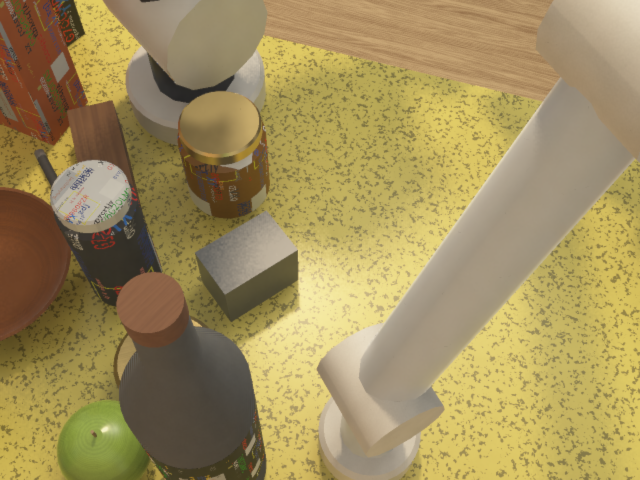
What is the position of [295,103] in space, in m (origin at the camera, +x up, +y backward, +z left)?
(0.138, -0.788, 0.025)

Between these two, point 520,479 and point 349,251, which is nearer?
point 520,479

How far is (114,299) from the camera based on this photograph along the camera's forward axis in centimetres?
65.4

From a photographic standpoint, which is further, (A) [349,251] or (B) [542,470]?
(A) [349,251]

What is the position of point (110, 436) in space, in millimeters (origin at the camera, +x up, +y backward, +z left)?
(-140, -555, 150)

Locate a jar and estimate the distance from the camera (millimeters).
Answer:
(224, 154), 635 millimeters

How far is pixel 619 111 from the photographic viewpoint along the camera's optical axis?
11.43 inches

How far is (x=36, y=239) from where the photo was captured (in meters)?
0.69

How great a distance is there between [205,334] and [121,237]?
0.601 ft

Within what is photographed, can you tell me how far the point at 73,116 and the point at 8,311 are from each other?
7.39 inches

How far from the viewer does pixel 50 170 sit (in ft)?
2.40

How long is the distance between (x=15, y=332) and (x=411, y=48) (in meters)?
1.33

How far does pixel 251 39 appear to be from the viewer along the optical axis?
0.69 metres

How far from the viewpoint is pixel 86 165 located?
575 millimetres

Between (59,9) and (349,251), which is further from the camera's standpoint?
(59,9)

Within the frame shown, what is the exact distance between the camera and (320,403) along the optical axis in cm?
63.4

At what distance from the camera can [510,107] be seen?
78.9 cm

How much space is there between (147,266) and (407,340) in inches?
10.99

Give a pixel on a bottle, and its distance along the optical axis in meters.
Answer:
(186,389), 0.400 meters
